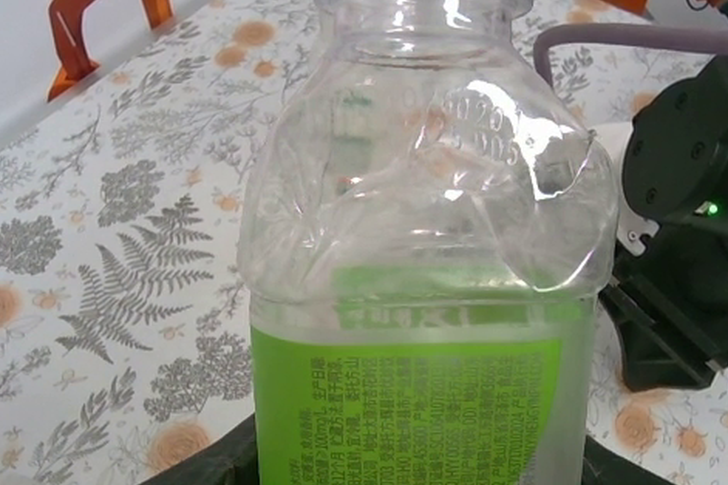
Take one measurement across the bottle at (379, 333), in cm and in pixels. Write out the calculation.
True size ≈ 4.8 cm
Edges: (252, 333), (592, 333)
Size in the image = 592 - 252 = 340 px
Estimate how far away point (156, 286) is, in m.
0.463
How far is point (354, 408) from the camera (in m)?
0.079
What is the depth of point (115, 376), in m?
0.428
